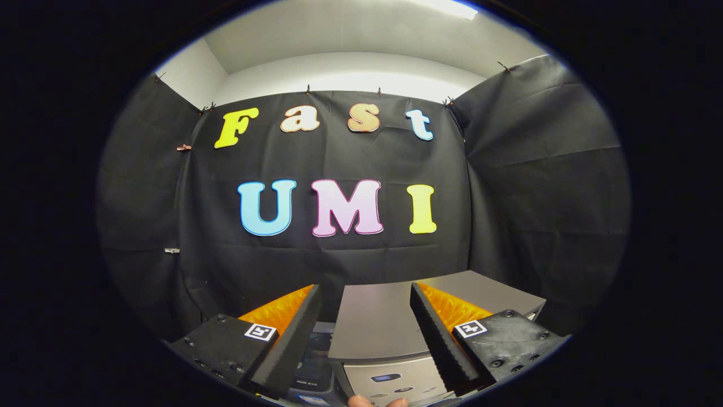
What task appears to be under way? The open gripper is positioned at a grey appliance, but the exact task is unclear.
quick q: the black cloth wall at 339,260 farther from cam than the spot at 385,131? no
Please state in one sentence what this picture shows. The picture is a fisheye view past two black and orange gripper jaws towards a grey box-shaped appliance, with colourful letters on black cloth behind it.
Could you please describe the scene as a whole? A round wide-angle view shows an area enclosed by hanging black cloth beneath a pale ceiling. Large colourful letters are attached to the cloth at the back. In the foreground, two gripper jaws bearing small black-and-white markers extend towards a grey box-shaped appliance, and fingertips are visible at the bottom edge.
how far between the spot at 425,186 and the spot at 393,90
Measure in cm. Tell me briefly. 90.3 cm
